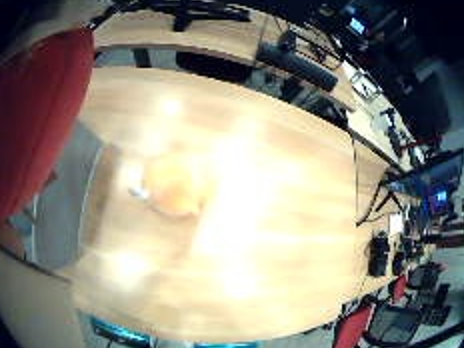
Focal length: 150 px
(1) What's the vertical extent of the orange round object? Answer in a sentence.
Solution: I'd say 4.0 inches.
